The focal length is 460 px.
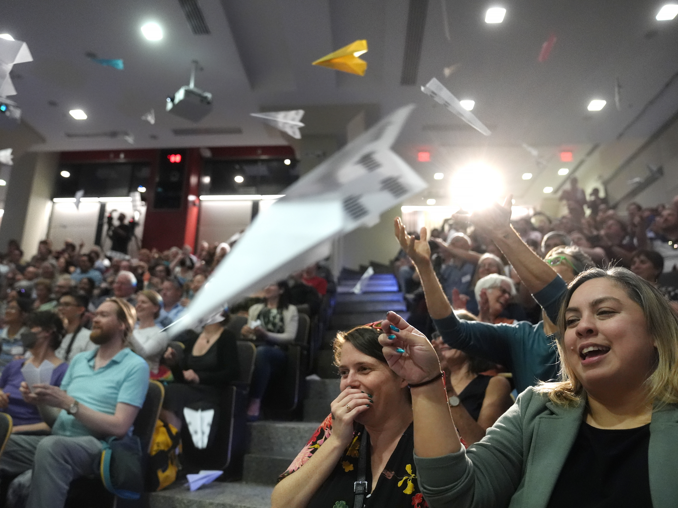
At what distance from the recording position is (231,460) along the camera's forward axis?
7.34 ft

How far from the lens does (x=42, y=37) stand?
14.5 feet

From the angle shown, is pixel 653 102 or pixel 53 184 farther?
pixel 53 184

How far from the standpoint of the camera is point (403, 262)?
473 cm

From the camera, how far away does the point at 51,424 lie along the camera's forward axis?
1.90 m

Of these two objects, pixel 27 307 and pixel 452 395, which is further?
pixel 27 307

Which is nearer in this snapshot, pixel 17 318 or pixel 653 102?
pixel 17 318

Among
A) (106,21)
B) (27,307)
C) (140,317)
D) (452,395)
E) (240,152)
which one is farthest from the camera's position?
(240,152)

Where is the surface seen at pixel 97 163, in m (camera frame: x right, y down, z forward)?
(-4.73, -1.78, 8.89)

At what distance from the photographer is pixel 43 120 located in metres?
6.25

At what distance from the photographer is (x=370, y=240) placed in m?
5.89

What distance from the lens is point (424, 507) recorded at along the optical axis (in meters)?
0.93

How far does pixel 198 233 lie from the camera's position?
8.76 metres

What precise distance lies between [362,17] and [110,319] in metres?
3.53

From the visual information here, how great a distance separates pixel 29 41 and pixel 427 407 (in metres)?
5.43

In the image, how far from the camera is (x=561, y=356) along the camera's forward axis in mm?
997

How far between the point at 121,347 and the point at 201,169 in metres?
7.27

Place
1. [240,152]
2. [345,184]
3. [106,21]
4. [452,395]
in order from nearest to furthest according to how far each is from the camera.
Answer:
[345,184]
[452,395]
[106,21]
[240,152]

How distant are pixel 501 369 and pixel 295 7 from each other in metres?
3.59

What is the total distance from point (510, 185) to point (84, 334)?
6.93 meters

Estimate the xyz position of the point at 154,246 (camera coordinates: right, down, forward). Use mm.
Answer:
(-3389, -138, 8340)

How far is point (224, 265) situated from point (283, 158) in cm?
824

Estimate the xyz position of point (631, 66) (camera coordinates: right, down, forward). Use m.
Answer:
(3.06, -1.97, 4.91)
